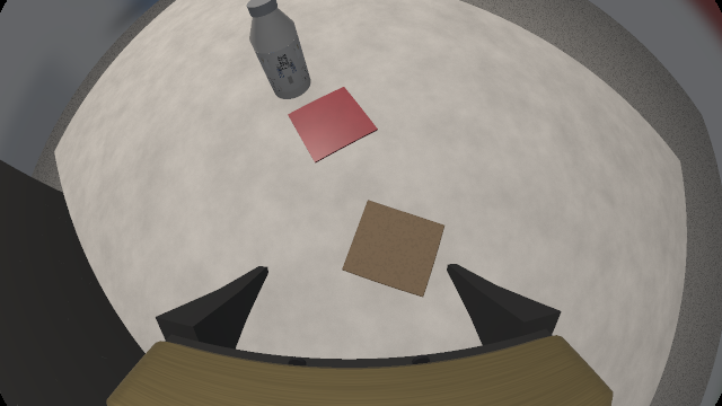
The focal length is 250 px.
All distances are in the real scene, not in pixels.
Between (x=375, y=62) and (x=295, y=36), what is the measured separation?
129 mm

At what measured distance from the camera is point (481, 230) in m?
0.242

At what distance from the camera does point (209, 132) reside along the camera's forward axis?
11.75 inches

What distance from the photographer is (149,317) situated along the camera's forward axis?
0.735 feet

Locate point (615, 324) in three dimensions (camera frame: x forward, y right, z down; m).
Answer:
(0.189, 0.344, 0.164)

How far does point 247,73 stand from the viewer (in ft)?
1.078

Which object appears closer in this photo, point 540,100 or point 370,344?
point 370,344

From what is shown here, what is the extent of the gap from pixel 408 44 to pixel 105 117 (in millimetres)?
665

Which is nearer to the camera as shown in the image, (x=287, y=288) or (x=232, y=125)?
(x=287, y=288)

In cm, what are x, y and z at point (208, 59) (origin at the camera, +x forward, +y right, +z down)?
(35.4, -28.0, -26.3)

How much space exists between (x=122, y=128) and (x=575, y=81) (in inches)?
34.11

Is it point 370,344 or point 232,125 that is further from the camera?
point 232,125

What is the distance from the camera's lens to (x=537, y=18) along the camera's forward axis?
4.639 feet

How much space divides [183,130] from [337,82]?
0.241 m

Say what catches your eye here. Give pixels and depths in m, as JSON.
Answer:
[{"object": "box", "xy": [394, 248], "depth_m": 0.205}, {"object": "tile", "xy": [331, 123], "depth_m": 0.286}, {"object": "bottle", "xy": [278, 49], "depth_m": 0.225}]

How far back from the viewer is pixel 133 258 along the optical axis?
0.815ft

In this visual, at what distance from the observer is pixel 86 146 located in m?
0.331

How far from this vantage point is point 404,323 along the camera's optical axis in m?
0.220
